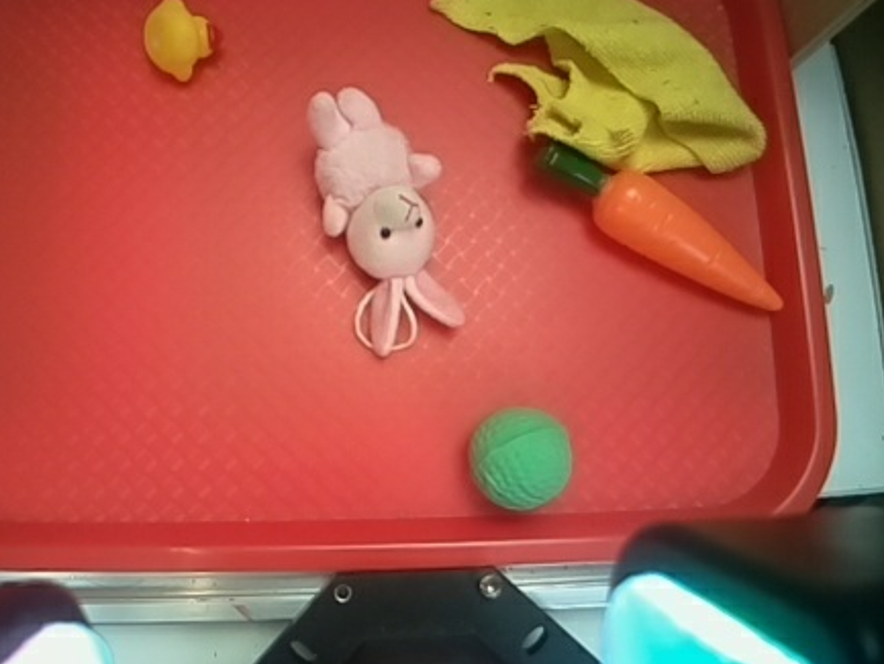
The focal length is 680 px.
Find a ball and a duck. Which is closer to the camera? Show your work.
Ball: pixel (521, 458), depth ≈ 26.0 cm
Duck: pixel (176, 37), depth ≈ 29.2 cm
Comparison: 26.0 < 29.2
Closer: ball
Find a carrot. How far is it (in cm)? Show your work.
Position in the image: (674, 229)
Edges: (543, 165), (760, 273)
Size in the image = √((760 - 543)² + (273 - 165)²) = 242 px
Actual size ≈ 10.5 cm
Depth = focal length × actual size / size in the image = 680 × 10.5 / 242 = 29.5 cm
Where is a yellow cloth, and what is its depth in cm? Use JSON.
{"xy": [613, 58], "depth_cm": 28.5}
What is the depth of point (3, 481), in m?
0.296
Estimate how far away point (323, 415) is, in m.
0.297
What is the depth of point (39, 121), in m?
0.311
